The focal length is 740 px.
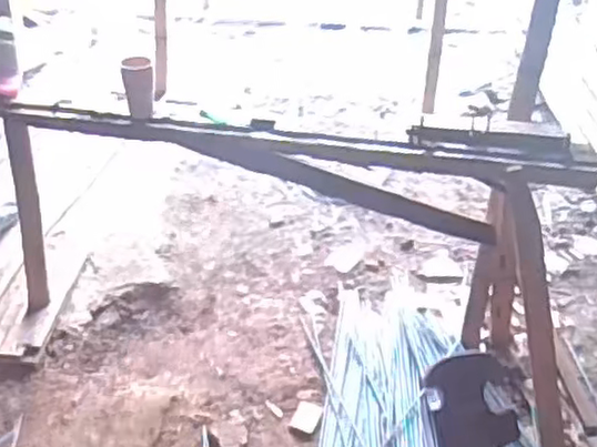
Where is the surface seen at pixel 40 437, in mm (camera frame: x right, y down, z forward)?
(-710, 589, 2059)

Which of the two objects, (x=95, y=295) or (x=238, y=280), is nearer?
(x=95, y=295)

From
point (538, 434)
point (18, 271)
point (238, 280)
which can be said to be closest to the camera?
point (538, 434)

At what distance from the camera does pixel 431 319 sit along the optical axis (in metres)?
2.57

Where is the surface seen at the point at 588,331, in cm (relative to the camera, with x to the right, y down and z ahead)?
(101.0, 37.5, 259.3)

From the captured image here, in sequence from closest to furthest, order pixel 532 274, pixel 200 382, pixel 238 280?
pixel 532 274, pixel 200 382, pixel 238 280

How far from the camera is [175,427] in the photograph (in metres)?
2.11

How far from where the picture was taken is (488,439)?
6.559 ft

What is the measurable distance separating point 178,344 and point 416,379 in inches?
30.72

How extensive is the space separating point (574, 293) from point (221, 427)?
143.2 cm

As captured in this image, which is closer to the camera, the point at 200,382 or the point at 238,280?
the point at 200,382

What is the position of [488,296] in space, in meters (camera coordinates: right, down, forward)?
(0.574, 0.221, 2.247)

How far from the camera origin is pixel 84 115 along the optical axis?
1.91 metres

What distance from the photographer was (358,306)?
265.9 centimetres

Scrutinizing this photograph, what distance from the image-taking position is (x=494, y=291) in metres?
2.23

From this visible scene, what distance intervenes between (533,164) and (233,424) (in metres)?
1.11

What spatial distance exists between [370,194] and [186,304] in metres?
0.88

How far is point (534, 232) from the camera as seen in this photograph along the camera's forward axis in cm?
172.9

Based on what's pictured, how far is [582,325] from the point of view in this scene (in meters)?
2.60

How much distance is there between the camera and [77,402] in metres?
2.17

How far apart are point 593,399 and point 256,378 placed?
1042mm

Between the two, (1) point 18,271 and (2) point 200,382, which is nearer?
(2) point 200,382

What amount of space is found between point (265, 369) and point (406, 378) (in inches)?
17.35
